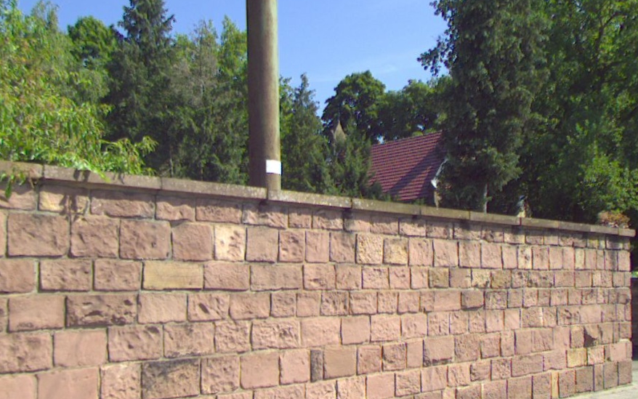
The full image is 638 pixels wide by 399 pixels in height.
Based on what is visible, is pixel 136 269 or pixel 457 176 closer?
pixel 136 269

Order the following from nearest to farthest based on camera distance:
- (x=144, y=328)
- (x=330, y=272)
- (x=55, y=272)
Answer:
(x=55, y=272)
(x=144, y=328)
(x=330, y=272)

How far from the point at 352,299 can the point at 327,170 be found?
906 inches

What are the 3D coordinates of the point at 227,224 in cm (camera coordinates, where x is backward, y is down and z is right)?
(-507, 17, -65)

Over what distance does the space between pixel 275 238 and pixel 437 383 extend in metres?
2.29

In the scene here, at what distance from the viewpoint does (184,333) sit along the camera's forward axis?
4.73 meters

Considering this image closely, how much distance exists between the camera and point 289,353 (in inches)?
211

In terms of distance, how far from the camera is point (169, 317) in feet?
15.3

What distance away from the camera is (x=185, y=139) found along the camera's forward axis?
24.9 meters

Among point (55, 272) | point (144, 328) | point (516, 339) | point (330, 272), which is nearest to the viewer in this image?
point (55, 272)

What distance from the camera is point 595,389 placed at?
8.67m

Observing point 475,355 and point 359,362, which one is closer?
point 359,362

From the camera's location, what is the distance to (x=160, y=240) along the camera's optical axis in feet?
15.4

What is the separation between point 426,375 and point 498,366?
47.6 inches

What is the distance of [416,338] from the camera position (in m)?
6.40

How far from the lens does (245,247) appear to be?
17.0ft

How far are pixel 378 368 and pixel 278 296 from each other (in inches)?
49.0

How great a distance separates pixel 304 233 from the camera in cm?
560

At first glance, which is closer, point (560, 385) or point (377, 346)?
point (377, 346)

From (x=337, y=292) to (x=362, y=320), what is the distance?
0.40m

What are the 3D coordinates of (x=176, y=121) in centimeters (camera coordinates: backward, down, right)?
(-2578, -265, -509)

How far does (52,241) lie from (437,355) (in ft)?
12.4

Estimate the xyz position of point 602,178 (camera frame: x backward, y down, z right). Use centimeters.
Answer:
(-3157, -79, 1189)
